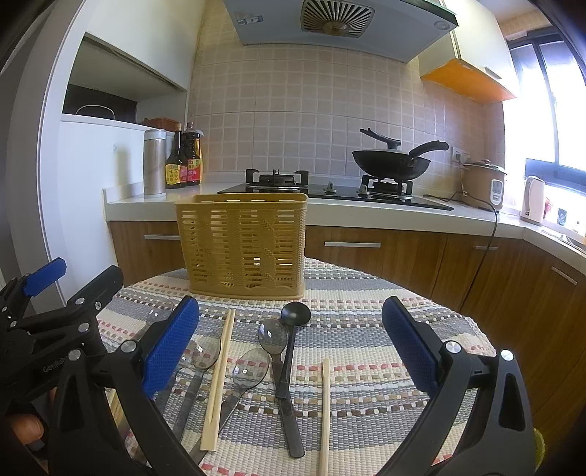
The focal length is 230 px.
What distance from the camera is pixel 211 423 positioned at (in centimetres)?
13.2

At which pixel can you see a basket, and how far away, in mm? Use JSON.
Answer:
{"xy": [244, 245], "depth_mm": 293}

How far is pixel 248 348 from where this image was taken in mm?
227

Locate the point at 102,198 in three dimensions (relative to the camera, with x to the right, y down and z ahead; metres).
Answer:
(-0.540, -0.112, 0.463)

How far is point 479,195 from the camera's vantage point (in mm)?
813

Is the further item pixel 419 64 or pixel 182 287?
pixel 419 64

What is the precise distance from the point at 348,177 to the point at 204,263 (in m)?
0.90

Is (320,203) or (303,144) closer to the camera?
(320,203)

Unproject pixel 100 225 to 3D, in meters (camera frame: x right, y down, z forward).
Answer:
(-0.541, -0.036, 0.463)

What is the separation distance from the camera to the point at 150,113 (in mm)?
883

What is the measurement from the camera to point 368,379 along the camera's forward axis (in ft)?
0.60

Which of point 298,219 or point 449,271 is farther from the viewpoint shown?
point 449,271

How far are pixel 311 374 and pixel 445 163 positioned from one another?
1.30 m

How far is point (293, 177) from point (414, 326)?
2.423ft

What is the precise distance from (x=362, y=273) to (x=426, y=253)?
0.948 ft

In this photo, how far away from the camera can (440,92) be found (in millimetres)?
873

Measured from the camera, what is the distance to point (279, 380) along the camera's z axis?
183mm

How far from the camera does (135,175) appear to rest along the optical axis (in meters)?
0.62
